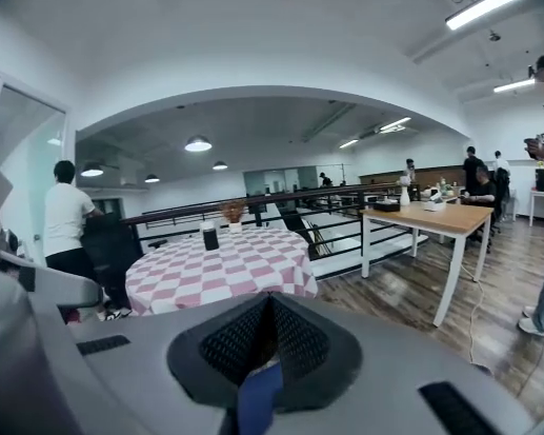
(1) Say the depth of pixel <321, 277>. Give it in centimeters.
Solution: Maybe 167.8 cm.
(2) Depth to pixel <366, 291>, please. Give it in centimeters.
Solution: The camera is 133.3 cm from pixel <366, 291>.
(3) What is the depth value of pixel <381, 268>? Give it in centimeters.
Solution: Pixel <381, 268> sits about 165.7 cm away.
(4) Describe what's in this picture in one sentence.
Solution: A wide-angle view from a grey gripper shows an indoor space with a round table under a checkered cloth, a wooden-topped table with white legs, dark railings and several people in the background.
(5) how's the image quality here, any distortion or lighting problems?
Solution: The lens is fisheye with strong curving distortion, and the room is lit by overhead lights with fairly soft background detail.
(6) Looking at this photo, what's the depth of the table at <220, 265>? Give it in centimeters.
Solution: The camera is 64.9 cm from the table at <220, 265>.
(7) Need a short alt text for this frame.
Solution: Gripper camera view of a checkered-cloth table and a wooden table beside railings in a large white-walled room.
